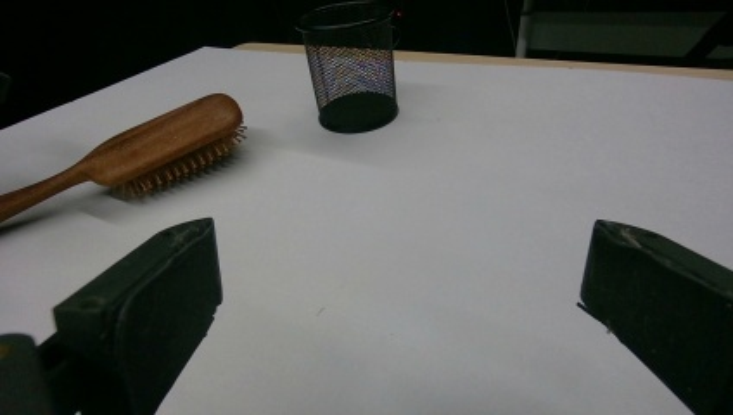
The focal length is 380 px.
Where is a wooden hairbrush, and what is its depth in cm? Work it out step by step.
Pixel: (166, 149)
Edge pixels: (109, 139), (134, 196)
Apparent size = sqrt((134 - 109)**2 + (196 - 139)**2) = 62 px
Actual size ~ 5.2 cm
Depth = focal length * actual size / apparent size = 380 * 5.2 / 62 = 31.9 cm
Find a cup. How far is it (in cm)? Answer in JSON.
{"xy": [344, 30], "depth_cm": 30.0}
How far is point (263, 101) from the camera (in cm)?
44.9
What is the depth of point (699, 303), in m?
0.065
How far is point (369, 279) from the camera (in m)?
0.221
